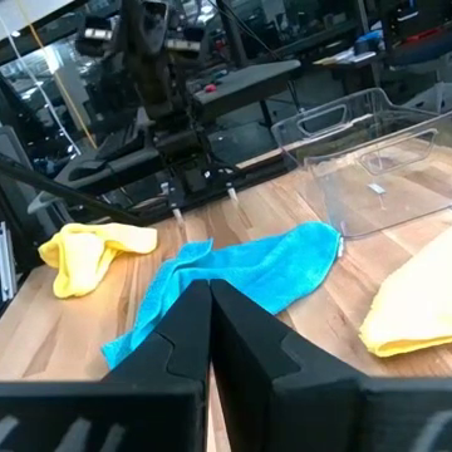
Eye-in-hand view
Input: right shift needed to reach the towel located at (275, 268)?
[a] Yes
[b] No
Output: a
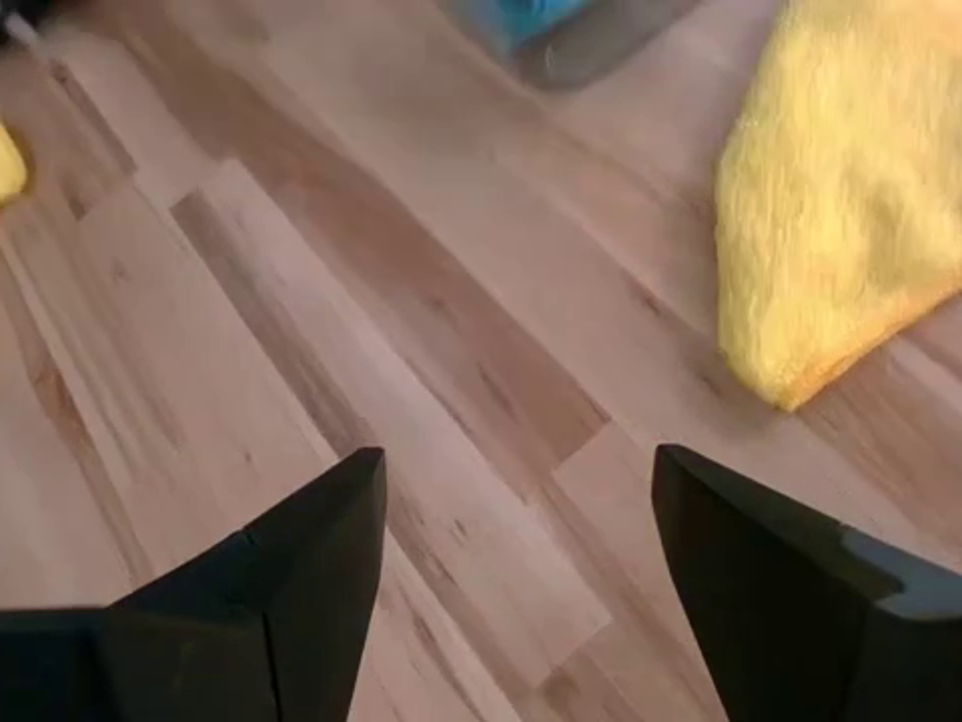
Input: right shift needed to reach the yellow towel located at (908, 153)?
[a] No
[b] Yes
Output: b
